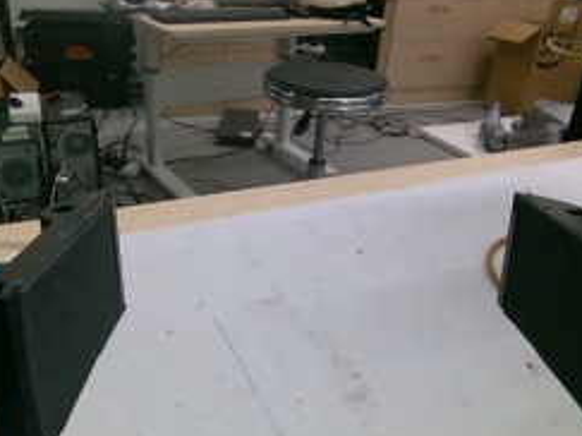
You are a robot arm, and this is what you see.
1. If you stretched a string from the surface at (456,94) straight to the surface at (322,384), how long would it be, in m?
3.309 m
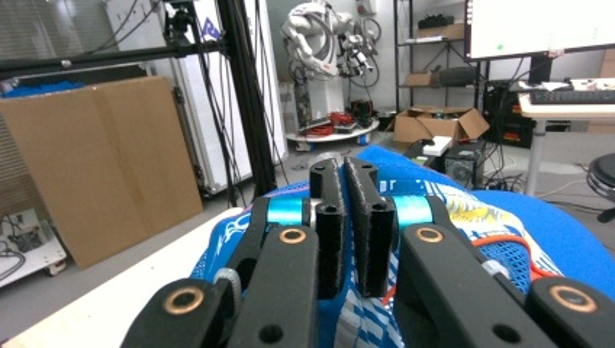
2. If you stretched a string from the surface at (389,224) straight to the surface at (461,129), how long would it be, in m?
2.556 m
